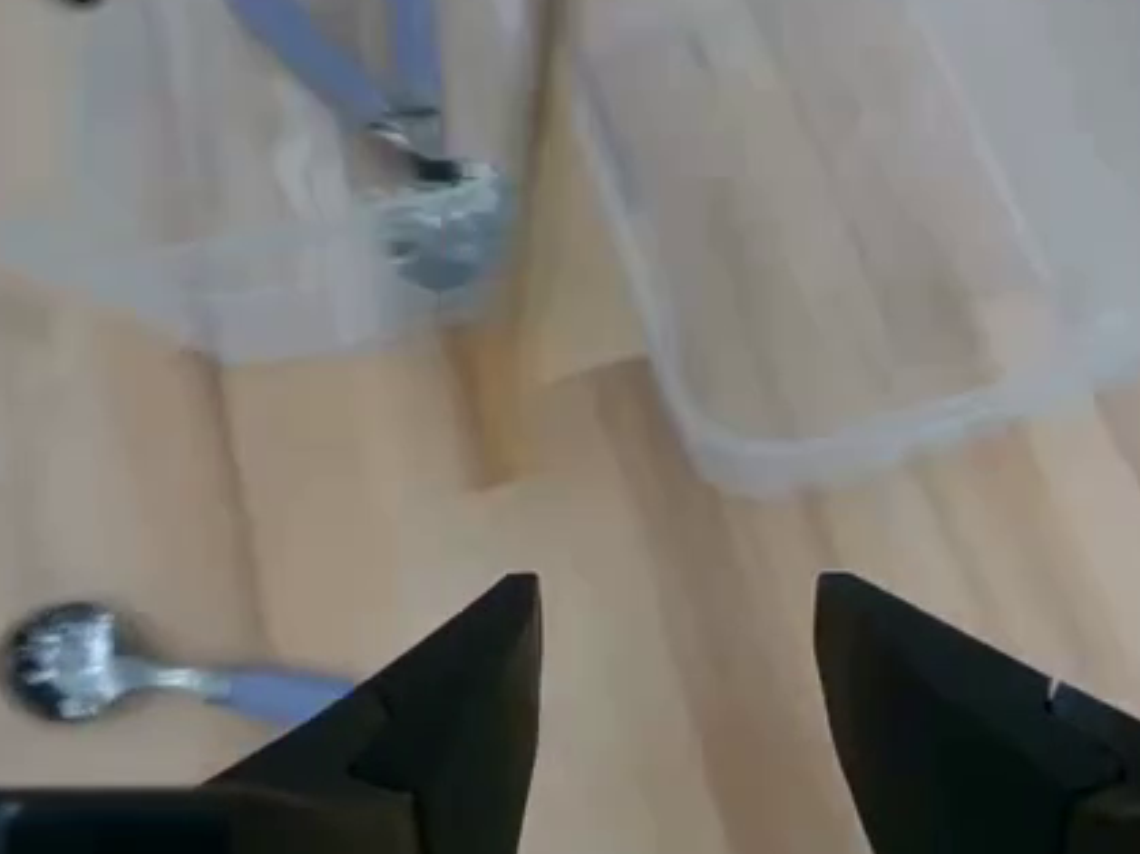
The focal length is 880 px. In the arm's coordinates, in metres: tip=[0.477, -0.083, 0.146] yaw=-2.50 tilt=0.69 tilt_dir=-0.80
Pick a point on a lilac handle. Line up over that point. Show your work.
Lilac handle: pixel (278, 697)
Going straight down, the gripper lands at: (696, 688)
Offset right in the image ~ -0.120 m
Offset up in the image ~ -0.003 m
Image right, in the arm's axes = (cos(yaw), sin(yaw)) = (cos(-2.50), sin(-2.50)) = (-0.801, -0.598)
Image up, in the arm's axes = (-sin(yaw), cos(yaw)) = (0.598, -0.801)
Move = offset right * image right + offset up * image up = -0.120 * (-0.801, -0.598) + (-0.003) * (0.598, -0.801) = (0.094, 0.074) m
Goal = tip + move = (0.477, -0.083) + (0.094, 0.074) = (0.571, -0.009) m
Distance to move = sqrt(0.094**2 + 0.074**2) = 0.120 m
Lined up before moving (within 0.02 m)? 0.120 >= 0.02, so no
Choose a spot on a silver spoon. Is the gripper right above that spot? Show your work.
Silver spoon: pixel (74, 664)
Going straight down, the gripper lands at: (696, 688)
Offset right in the image ~ -0.184 m
Offset up in the image ~ 0.005 m
Image right, in the arm's axes = (cos(yaw), sin(yaw)) = (cos(-2.50), sin(-2.50)) = (-0.801, -0.598)
Image up, in the arm's axes = (-sin(yaw), cos(yaw)) = (0.598, -0.801)
Move = offset right * image right + offset up * image up = -0.184 * (-0.801, -0.598) + 0.005 * (0.598, -0.801) = (0.150, 0.106) m
Goal = tip + move = (0.477, -0.083) + (0.150, 0.106) = (0.627, 0.023) m
Distance to move = sqrt(0.150**2 + 0.106**2) = 0.184 m
Lined up (within 0.02 m)? 0.184 >= 0.02, so no
